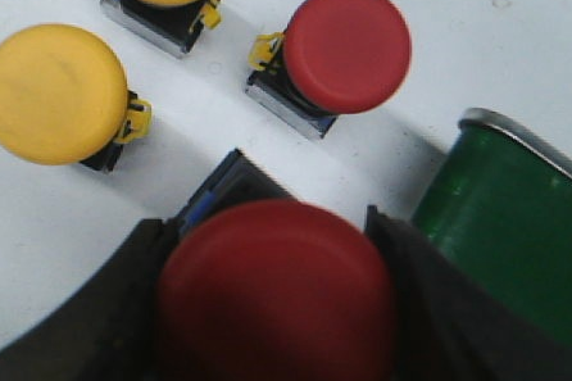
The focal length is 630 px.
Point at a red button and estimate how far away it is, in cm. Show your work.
Location: (348, 45)
Endpoints: (284, 49), (411, 49)
Size in the image = 411 - 284 = 127 px
True size ~ 3.8 cm
Distance = focal length * true size / size in the image = 630 * 3.8 / 127 = 18.9 cm
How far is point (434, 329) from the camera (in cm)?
8.7
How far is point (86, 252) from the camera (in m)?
0.237
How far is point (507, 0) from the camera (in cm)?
27.7
